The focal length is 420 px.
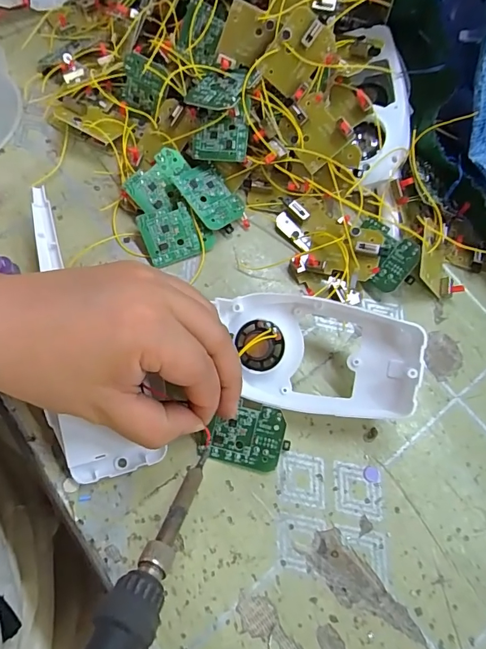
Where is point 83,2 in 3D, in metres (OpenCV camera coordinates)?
(-0.131, -0.263, 0.345)

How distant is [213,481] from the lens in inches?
8.66

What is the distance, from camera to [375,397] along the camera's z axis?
8.70 inches

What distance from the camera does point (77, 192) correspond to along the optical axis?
0.284 m

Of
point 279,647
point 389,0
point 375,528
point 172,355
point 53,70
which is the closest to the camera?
point 172,355

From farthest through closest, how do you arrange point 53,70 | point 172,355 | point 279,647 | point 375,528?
point 53,70 → point 375,528 → point 279,647 → point 172,355

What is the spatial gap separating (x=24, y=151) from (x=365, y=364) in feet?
0.884

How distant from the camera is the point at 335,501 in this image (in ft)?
0.718

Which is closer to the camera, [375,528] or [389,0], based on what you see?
[375,528]

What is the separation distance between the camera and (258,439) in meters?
0.221

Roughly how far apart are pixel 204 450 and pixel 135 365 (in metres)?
0.077

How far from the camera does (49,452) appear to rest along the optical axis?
22.1cm

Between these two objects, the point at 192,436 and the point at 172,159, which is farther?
the point at 172,159

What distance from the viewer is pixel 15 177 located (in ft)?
0.939

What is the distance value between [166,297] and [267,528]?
12.7cm

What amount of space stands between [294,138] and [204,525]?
23.4 cm

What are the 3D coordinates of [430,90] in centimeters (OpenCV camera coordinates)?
(12.5, -15.7, 28.3)

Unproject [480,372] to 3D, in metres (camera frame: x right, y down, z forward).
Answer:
(0.140, 0.028, 0.249)

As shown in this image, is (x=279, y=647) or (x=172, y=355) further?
(x=279, y=647)

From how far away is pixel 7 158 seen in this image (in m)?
0.292

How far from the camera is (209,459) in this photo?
0.731ft

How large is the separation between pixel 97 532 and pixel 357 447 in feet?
0.459

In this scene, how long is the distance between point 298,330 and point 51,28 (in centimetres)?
32.2
